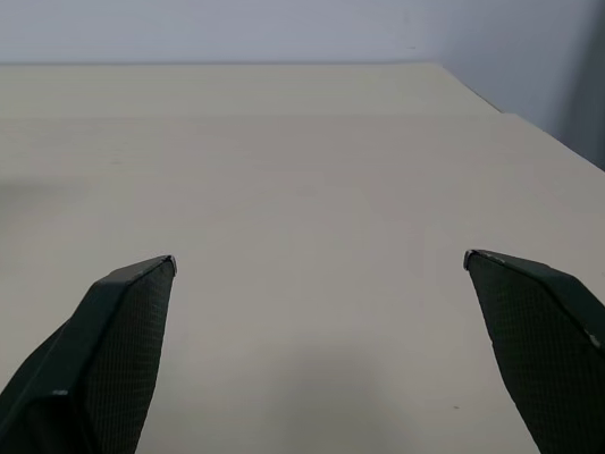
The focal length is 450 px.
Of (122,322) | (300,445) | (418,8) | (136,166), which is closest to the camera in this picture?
(122,322)

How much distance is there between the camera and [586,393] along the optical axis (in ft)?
0.23

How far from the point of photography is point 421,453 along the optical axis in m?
0.14

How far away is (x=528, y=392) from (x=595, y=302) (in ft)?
0.07

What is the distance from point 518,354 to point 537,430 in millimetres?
13

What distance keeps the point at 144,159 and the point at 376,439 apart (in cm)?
26.6

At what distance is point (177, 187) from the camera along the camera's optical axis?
11.82 inches

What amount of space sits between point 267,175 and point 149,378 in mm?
246

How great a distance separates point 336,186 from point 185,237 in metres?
0.11

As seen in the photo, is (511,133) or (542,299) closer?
(542,299)

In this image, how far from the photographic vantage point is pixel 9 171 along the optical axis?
30.8cm

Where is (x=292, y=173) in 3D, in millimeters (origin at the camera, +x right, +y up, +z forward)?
(-8, 39, 326)

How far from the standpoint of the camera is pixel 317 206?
288 millimetres

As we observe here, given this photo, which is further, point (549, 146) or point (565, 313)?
point (549, 146)

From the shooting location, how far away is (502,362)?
0.09m

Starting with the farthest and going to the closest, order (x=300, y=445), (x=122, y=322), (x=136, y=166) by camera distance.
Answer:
1. (x=136, y=166)
2. (x=300, y=445)
3. (x=122, y=322)

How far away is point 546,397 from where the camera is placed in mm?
78

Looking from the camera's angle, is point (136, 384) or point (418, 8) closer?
point (136, 384)

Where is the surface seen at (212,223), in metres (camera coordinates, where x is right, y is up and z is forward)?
(-0.054, 0.002, 0.265)

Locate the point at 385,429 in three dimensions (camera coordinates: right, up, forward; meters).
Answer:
(0.028, -0.068, 0.152)

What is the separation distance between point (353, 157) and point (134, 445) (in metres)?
0.30

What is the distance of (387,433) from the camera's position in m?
0.15

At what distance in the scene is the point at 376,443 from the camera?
14.8 cm
